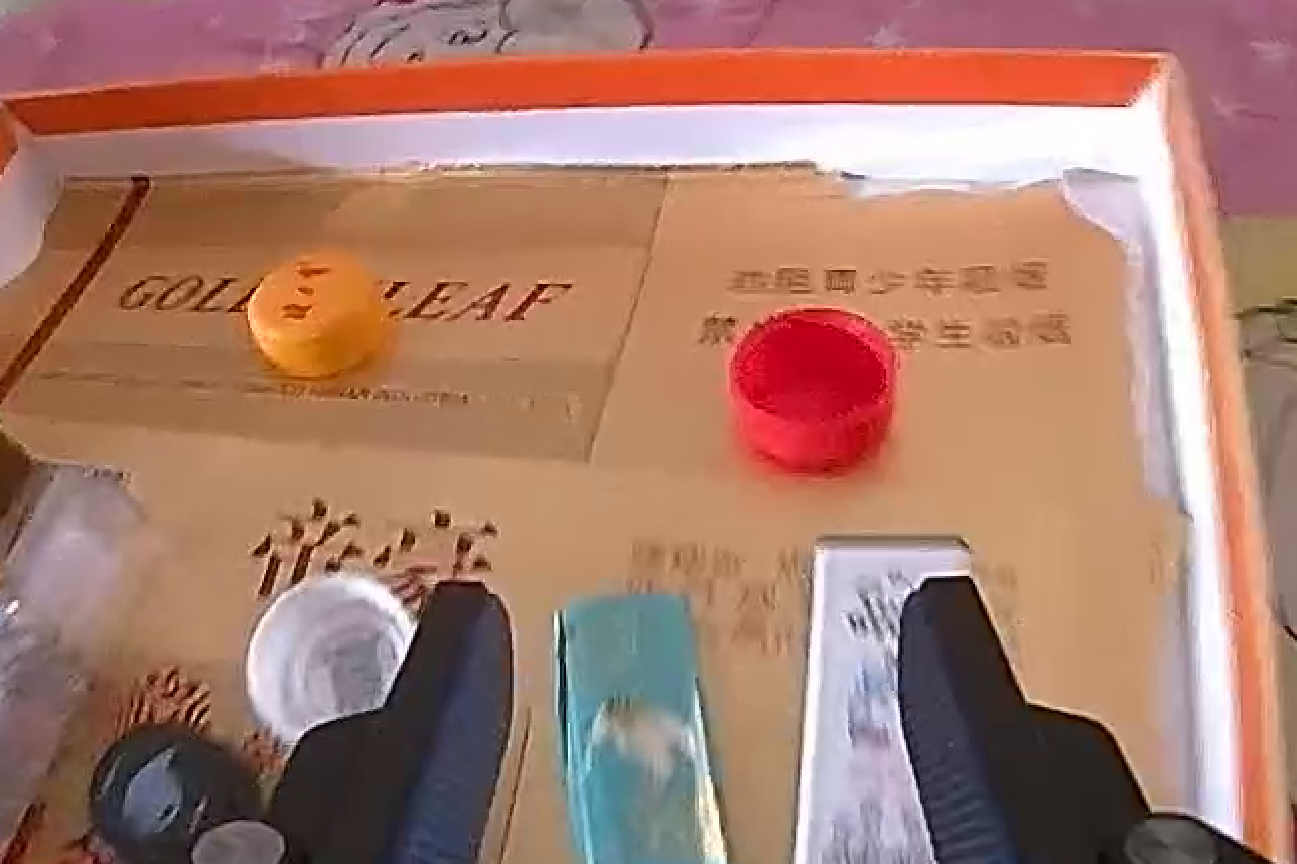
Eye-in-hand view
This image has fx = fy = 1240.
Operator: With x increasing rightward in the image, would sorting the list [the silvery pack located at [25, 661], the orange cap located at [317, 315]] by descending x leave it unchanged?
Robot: no
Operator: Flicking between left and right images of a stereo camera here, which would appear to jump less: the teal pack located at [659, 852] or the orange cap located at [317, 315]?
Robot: the orange cap
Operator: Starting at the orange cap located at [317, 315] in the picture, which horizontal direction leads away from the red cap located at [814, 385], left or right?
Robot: left
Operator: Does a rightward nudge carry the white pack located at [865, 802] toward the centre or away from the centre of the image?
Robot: away from the centre
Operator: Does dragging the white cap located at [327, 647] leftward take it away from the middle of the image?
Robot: yes
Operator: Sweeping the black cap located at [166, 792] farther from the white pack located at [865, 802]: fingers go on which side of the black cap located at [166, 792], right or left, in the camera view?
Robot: right
